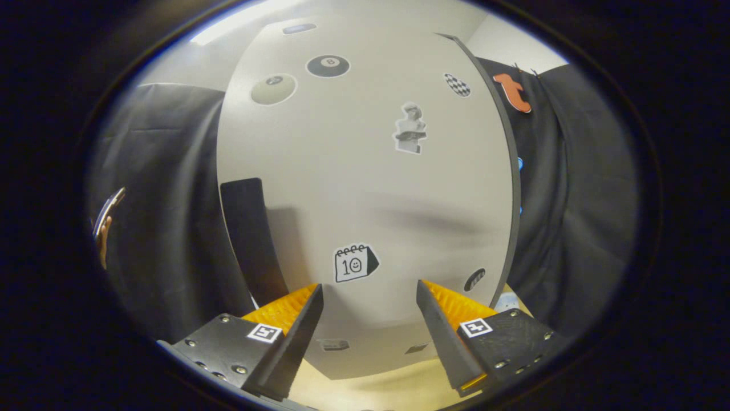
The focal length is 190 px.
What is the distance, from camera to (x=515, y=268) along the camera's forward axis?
2.662ft

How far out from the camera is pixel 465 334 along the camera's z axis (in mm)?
61

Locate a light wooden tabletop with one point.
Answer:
[376, 388]

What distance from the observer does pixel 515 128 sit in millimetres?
589

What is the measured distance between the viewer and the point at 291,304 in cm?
10.4

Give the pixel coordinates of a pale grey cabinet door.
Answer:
[365,188]

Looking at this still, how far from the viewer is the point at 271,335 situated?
2.34 inches

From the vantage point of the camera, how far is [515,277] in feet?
2.713

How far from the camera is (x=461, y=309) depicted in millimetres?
93

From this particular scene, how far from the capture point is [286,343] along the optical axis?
0.199ft
